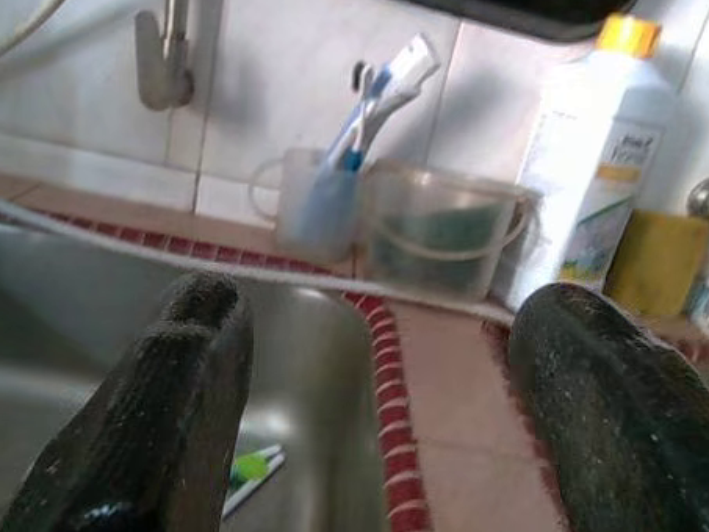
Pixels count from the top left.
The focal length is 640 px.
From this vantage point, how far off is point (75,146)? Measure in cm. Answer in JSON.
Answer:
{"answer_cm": 53.9}
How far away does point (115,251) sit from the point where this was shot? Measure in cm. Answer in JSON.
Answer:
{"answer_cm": 47.6}
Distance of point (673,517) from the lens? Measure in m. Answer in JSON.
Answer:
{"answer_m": 0.062}
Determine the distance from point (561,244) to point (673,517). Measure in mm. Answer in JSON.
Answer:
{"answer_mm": 428}
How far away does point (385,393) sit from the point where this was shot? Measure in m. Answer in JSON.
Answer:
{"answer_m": 0.364}
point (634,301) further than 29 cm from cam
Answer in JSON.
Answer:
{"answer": true}
